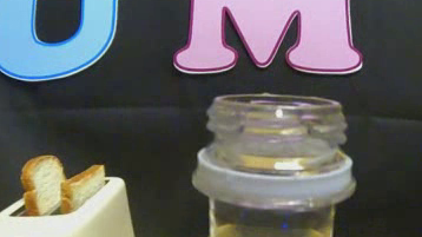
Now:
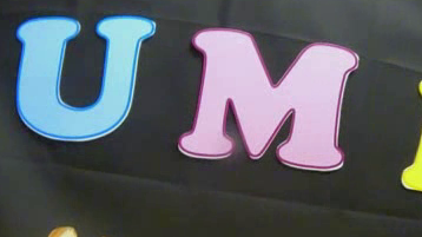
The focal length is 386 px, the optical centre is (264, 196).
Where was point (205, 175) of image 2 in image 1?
[208, 93]
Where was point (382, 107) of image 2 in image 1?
[393, 5]
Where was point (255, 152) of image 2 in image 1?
[261, 60]
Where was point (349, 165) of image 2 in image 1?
[369, 66]
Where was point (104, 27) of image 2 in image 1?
out of view
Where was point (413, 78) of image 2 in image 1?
out of view
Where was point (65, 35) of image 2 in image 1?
out of view
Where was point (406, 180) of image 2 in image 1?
out of view
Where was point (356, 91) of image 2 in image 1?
out of view
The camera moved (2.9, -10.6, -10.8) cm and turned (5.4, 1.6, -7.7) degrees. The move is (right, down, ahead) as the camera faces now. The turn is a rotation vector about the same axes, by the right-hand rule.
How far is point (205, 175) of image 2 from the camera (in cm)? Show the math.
Same point in image 1: (208, 93)
Lens distortion: too large to triangulate
Depth ≈ 77.0 cm
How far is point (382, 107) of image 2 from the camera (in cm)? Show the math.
Same point in image 1: (393, 5)
Lens distortion: too large to triangulate
Depth ≈ 80.0 cm
